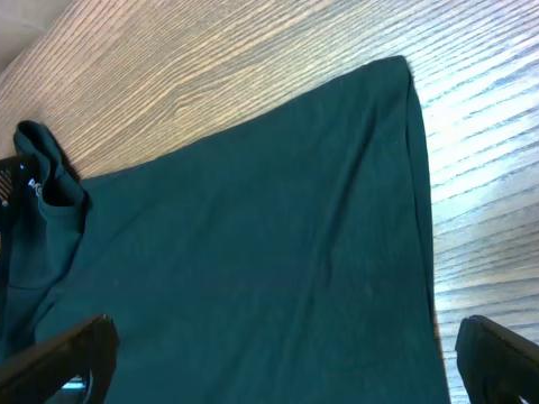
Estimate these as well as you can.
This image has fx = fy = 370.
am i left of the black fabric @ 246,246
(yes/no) No.
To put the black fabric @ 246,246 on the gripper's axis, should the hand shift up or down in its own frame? down
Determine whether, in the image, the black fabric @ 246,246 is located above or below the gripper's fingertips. Above.
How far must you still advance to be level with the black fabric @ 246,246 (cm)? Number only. 18.4
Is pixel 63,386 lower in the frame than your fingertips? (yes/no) Yes.
